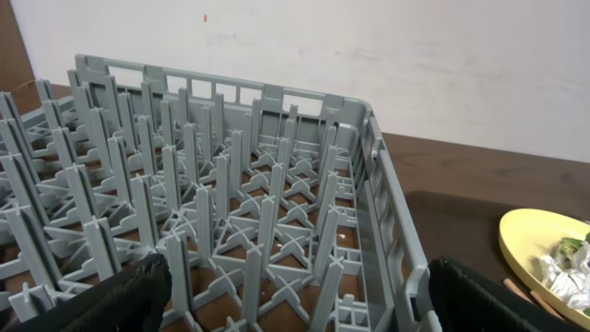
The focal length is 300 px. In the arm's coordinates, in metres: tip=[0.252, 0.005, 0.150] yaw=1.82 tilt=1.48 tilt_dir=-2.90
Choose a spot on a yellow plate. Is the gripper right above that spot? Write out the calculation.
Yellow plate: pixel (533, 229)
Going straight down, the gripper lands: below the image
Error right in the image ≈ 0.334 m
Error up in the image ≈ 0.228 m
Image right, in the arm's axes = (cos(yaw), sin(yaw)) = (cos(1.82), sin(1.82)) = (-0.247, 0.969)
Image up, in the arm's axes = (-sin(yaw), cos(yaw)) = (-0.969, -0.247)
Move = error right × image right + error up × image up = 0.334 × (-0.247, 0.969) + 0.228 × (-0.969, -0.247) = (-0.303, 0.267) m
Goal = tip + move = (0.252, 0.005) + (-0.303, 0.267) = (-0.051, 0.272) m
Distance to move = √((-0.303)² + 0.267²) = 0.404 m
Lined up (within 0.02 m)? 0.404 ≥ 0.02, so no
